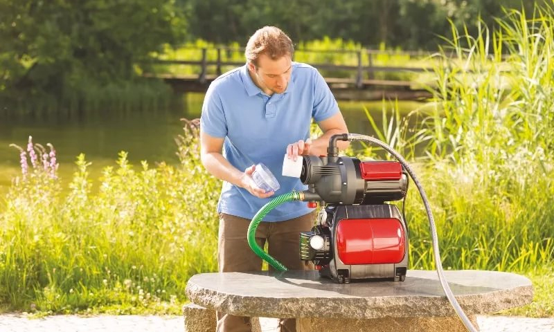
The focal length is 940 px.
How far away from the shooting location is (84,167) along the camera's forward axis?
6.17 metres

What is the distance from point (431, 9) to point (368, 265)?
116ft

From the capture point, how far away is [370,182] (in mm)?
3359

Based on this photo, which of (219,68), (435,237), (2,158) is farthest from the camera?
(219,68)

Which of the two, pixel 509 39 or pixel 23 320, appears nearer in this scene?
pixel 23 320

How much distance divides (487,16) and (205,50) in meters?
13.0

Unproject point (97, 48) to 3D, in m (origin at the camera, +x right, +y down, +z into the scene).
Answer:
(-4.59, -3.01, 24.03)

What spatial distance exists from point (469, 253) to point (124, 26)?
18903mm

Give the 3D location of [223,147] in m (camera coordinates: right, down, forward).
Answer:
(-0.22, -0.08, 3.90)

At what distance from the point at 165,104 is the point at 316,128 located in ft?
59.3

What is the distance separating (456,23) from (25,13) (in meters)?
17.3

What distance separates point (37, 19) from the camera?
23.2 meters

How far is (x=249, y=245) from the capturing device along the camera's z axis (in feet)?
12.0

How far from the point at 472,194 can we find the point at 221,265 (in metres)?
2.94

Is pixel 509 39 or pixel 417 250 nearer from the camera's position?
pixel 417 250

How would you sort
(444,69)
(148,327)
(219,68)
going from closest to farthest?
(148,327) → (444,69) → (219,68)

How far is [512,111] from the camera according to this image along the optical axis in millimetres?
6969

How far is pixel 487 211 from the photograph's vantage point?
6.19 m

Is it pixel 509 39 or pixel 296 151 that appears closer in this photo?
pixel 296 151

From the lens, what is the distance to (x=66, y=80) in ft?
77.3

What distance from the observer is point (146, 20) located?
2402 cm

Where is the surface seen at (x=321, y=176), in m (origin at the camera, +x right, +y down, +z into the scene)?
(0.16, 0.04, 3.40)

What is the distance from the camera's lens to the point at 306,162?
3400mm
